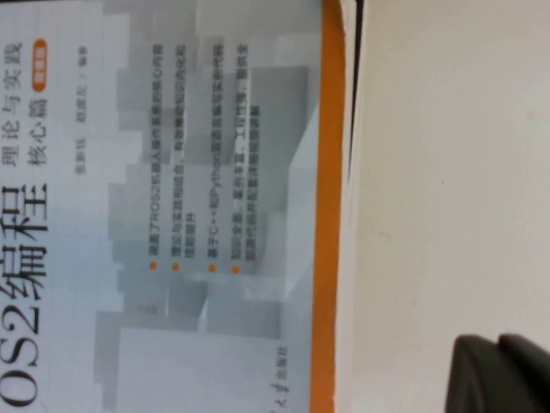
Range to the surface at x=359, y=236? 275 mm
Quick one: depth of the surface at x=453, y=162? 269 mm
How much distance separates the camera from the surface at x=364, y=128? 278 mm
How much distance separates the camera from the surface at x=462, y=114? 269 mm
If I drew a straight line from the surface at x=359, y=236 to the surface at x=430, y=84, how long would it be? 78 mm
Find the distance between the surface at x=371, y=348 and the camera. 270 mm
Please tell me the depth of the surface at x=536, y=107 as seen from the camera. 264 mm
